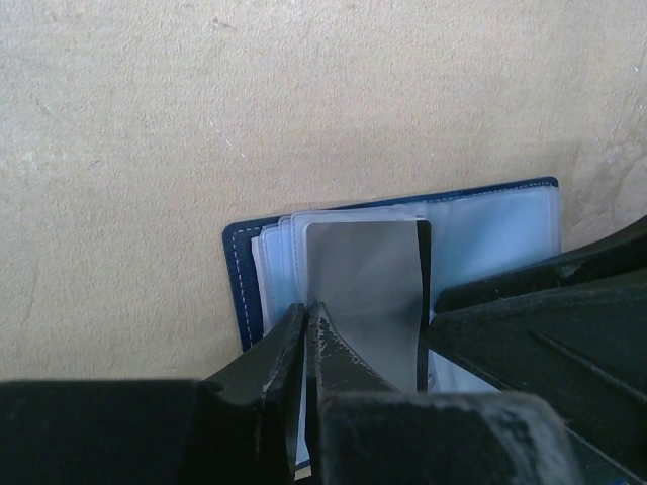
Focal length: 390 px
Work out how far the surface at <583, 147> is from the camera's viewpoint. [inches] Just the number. 7.8
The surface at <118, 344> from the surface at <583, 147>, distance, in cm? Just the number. 23.0
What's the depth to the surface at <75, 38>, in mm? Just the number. 120
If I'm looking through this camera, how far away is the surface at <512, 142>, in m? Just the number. 0.183
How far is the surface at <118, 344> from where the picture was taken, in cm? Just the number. 13.9
